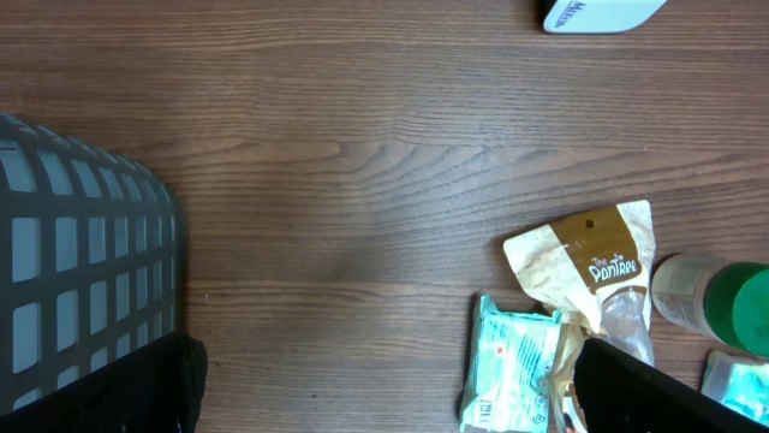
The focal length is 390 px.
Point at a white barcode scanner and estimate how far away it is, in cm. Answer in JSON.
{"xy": [613, 18], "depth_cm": 31.9}
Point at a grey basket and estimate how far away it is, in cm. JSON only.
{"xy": [91, 221], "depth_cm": 19.7}
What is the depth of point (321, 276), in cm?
34.7
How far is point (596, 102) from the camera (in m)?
0.351
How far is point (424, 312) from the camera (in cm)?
35.1
